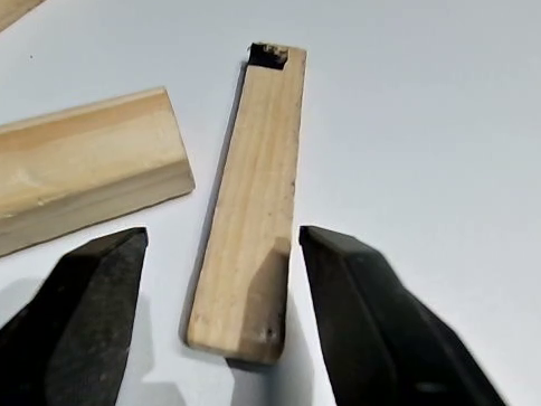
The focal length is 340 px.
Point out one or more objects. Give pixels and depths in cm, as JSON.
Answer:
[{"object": "thin loose crossbar", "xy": [246, 208], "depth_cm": 11.6}]

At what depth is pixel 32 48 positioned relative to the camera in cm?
14.6

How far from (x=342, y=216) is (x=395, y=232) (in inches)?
0.75

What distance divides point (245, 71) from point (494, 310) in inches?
5.29

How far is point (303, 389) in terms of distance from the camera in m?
0.10

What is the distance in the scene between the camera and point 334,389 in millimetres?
75

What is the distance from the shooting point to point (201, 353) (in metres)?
0.10

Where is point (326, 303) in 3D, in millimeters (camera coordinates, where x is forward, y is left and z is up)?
(80, -13, -23)

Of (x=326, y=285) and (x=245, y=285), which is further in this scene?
(x=245, y=285)

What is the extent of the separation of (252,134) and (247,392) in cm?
8.9

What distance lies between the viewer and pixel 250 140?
0.433 feet

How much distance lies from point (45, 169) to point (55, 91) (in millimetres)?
56

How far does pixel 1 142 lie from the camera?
9.9 centimetres

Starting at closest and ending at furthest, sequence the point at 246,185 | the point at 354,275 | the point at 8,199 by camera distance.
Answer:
1. the point at 354,275
2. the point at 8,199
3. the point at 246,185

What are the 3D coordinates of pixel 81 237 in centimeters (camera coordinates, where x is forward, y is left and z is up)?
(11.3, 6.7, -1.2)

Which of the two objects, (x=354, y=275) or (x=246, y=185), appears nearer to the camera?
(x=354, y=275)

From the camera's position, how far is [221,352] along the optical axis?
93 millimetres

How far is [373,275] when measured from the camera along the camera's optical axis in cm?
7.0
